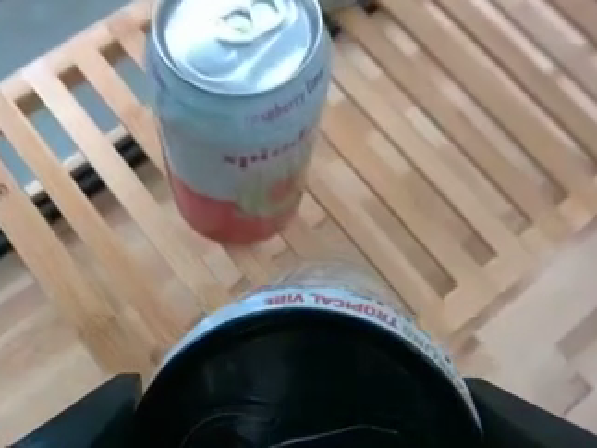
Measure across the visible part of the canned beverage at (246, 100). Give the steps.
Actual size ≈ 5.6 cm
Edge pixels: (156, 100), (324, 100)
Size in pixels = 324 - 156 = 168 px
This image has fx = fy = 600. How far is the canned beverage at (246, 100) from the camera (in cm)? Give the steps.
Distance = focal length * actual size / size in pixels = 600 * 5.6 / 168 = 20.0 cm
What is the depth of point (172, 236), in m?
0.300
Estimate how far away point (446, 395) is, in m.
0.087
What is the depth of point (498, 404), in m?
0.091
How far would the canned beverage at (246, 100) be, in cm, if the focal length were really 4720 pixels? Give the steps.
Distance = focal length * actual size / size in pixels = 4720 * 5.6 / 168 = 157.3 cm
